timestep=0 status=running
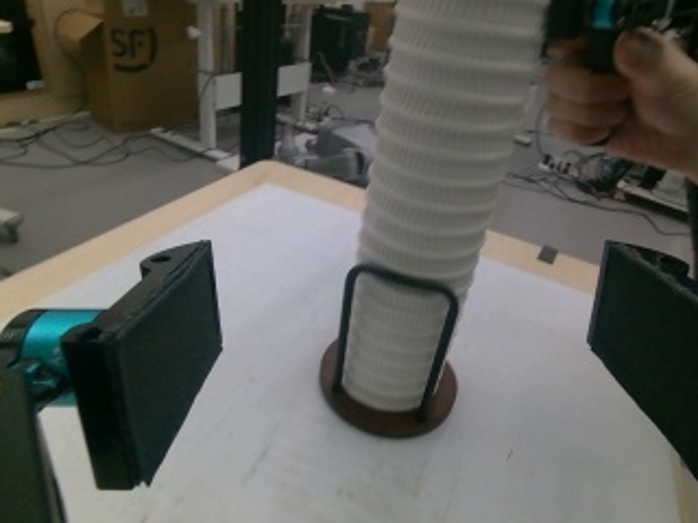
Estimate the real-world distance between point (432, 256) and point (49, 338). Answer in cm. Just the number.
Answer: 22.1
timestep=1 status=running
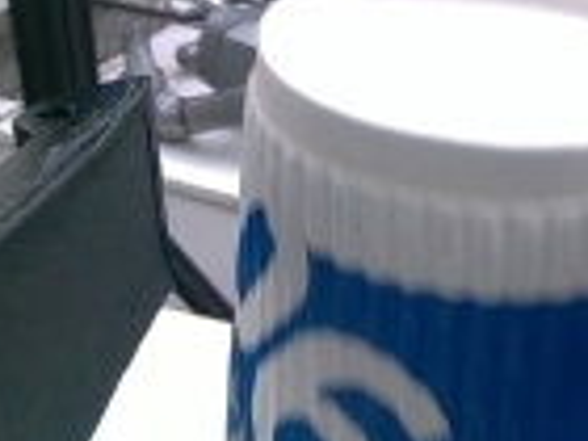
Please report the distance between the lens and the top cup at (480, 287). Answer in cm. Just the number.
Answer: 8.8
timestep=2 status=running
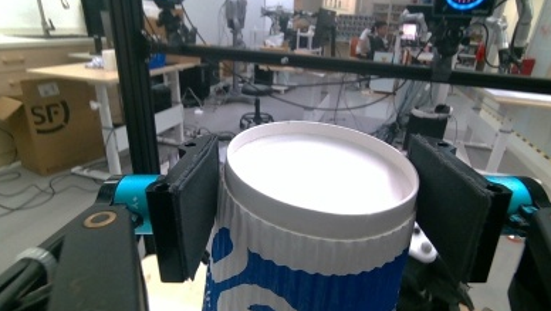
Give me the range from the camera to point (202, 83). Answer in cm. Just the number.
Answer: 404.7
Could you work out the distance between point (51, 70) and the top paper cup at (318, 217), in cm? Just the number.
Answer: 238.1
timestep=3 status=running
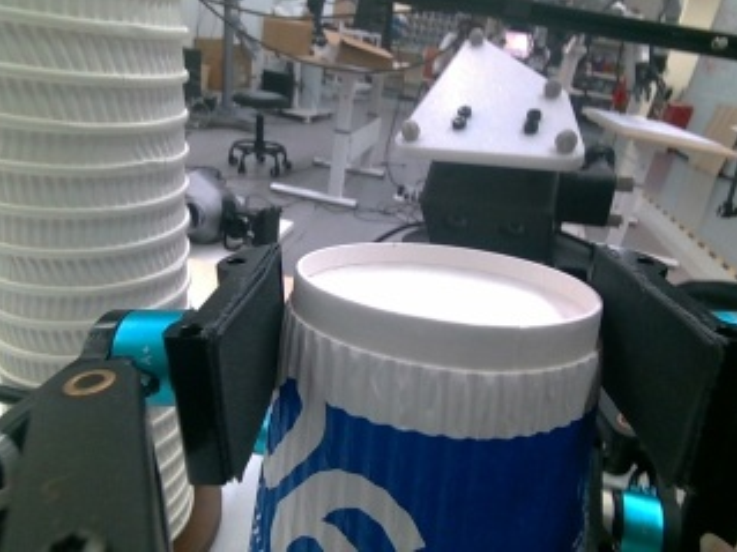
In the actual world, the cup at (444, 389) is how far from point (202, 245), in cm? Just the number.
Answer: 197.7
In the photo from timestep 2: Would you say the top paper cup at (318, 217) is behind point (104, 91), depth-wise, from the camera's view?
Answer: No
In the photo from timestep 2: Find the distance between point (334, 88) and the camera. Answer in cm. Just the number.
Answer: 326.3
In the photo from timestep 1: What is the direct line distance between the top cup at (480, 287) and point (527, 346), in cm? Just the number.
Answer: 0.8
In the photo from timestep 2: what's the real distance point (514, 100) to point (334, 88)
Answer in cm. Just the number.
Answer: 160.6
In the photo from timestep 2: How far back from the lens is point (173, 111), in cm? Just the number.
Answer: 248.5
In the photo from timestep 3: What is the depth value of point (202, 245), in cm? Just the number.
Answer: 193.7
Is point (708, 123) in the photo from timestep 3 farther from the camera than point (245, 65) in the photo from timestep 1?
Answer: Yes
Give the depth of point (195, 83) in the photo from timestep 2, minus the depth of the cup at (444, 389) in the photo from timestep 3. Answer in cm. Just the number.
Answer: 387.2
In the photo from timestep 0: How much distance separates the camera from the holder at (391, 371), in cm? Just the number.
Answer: 31.8
